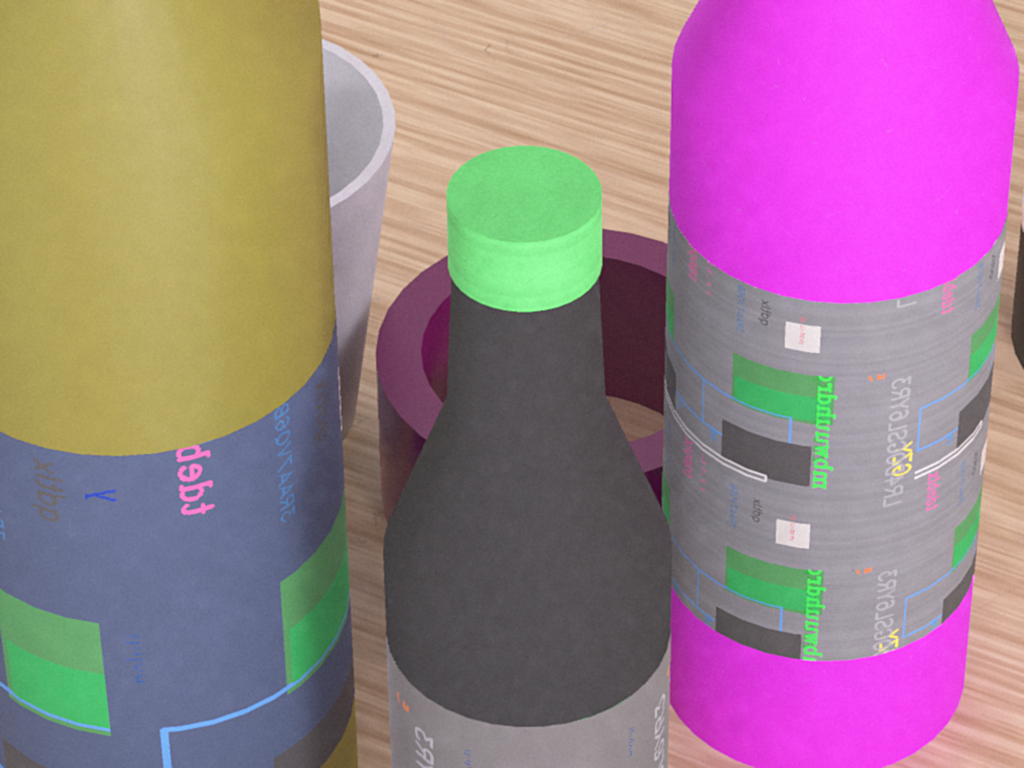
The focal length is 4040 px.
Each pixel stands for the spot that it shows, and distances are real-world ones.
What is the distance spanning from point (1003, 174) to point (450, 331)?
15.3cm

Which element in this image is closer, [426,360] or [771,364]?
[771,364]

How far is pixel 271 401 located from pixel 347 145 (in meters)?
0.216

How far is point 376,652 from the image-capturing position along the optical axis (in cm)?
101.2

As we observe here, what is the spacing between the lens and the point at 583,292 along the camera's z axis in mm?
780

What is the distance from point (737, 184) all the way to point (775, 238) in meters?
0.015

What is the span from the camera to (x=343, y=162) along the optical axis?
1.055 m

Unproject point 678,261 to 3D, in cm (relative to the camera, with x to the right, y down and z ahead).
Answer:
(3.7, -2.7, 90.6)

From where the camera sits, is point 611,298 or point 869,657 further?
point 611,298

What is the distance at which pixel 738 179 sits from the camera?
2.850ft

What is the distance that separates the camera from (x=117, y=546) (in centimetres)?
85.5

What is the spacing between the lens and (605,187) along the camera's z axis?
45.37 inches

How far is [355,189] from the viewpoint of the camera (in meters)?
1.000

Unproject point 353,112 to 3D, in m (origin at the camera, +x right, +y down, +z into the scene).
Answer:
(-0.041, -0.070, 1.044)

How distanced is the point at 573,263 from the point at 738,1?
4.37 inches

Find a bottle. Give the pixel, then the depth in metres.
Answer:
[527,505], 0.804 metres

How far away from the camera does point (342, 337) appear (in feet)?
3.401

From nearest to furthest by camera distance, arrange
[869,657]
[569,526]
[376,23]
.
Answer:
[569,526] → [869,657] → [376,23]
